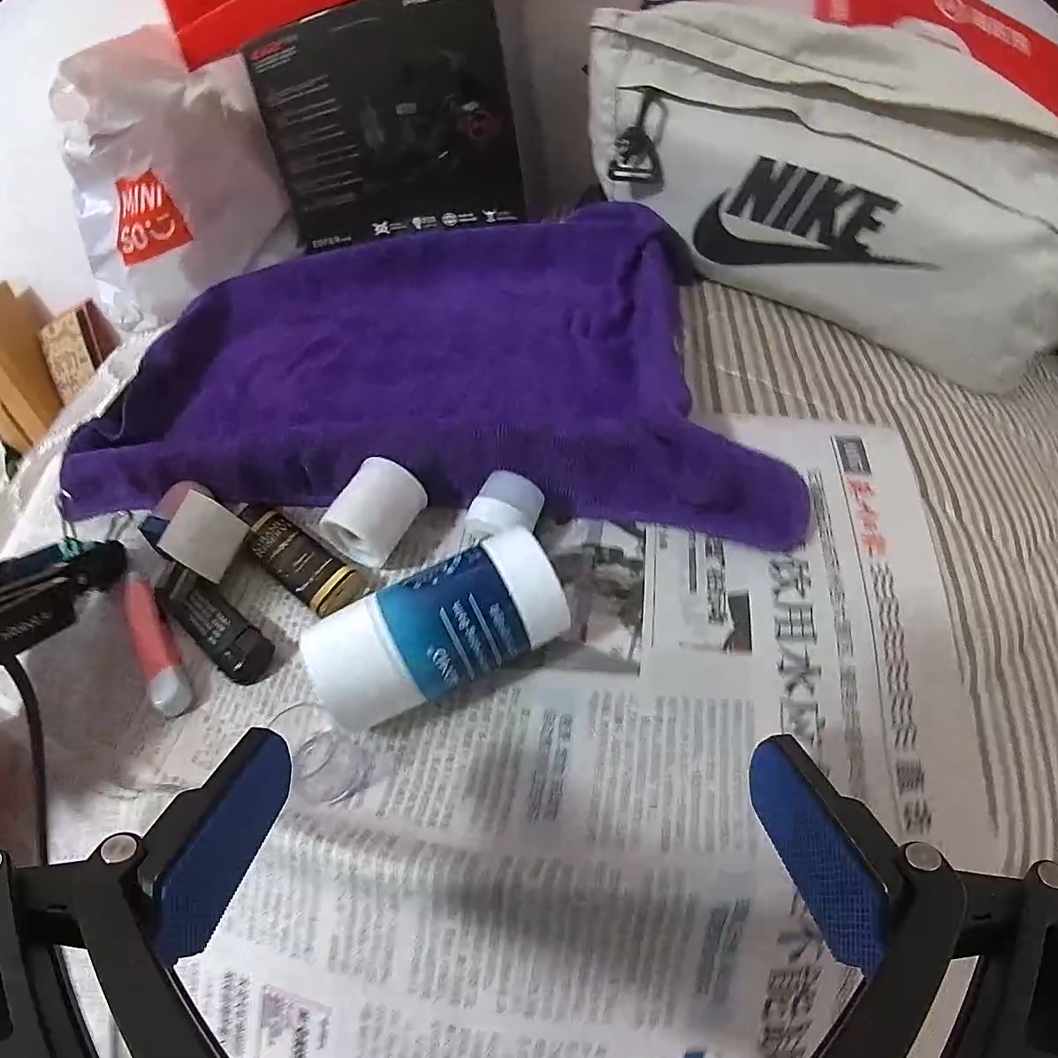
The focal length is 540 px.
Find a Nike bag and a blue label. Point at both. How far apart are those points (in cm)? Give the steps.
Nike bag: pixel (864, 178), depth ≈ 17.9 cm
Blue label: pixel (452, 618), depth ≈ 14.7 cm
Gap in the image plane ≈ 29.0 cm
Depth gap = 17.9 − 14.7 = 3.2 cm
Straight-line distance = √(gap in the image plane² + depth gap²) = √(29.0² + 3.2²) = 29.2 cm
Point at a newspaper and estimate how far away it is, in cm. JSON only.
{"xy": [555, 917], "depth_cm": 12.3}
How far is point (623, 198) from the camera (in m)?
0.280
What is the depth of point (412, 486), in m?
0.195
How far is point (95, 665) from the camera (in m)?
0.192
